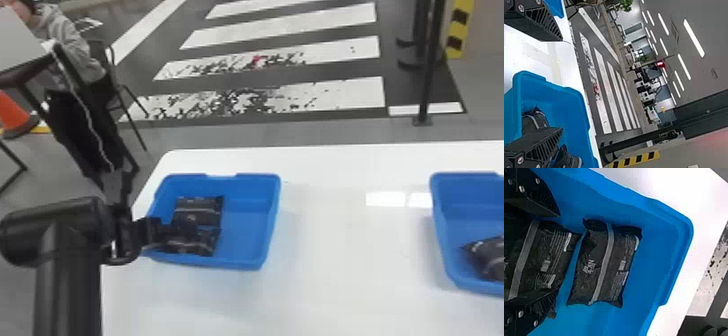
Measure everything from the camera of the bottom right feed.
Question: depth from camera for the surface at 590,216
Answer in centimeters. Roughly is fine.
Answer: around 20 cm

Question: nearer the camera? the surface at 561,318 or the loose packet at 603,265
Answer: the loose packet at 603,265

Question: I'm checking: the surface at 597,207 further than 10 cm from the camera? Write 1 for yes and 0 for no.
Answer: 1

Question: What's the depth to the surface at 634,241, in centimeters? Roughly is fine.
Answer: around 20 cm

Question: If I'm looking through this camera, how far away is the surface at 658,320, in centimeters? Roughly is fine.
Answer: around 33 cm

